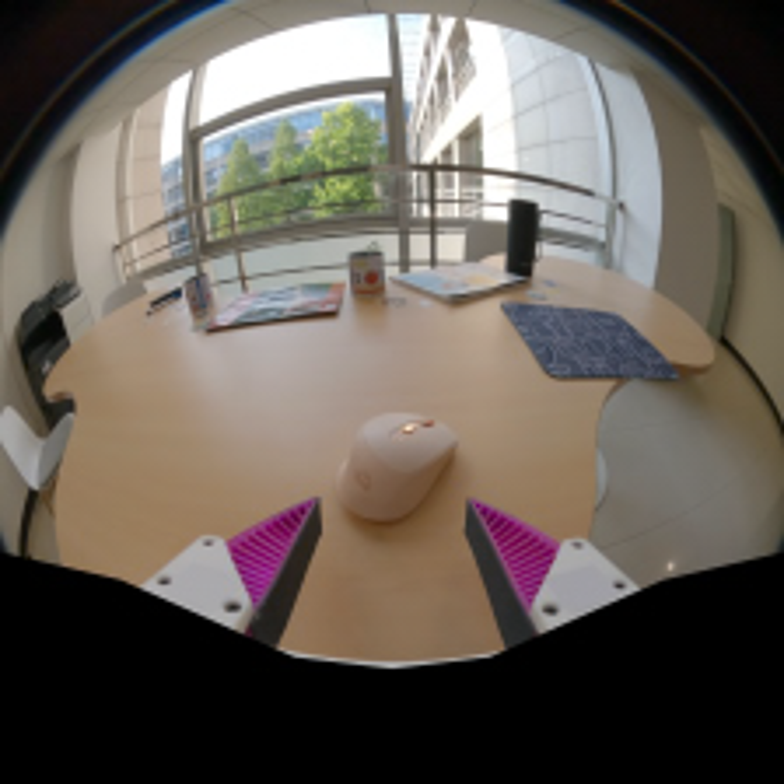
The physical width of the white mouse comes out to 2.6 in.
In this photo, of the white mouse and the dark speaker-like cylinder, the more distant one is the dark speaker-like cylinder.
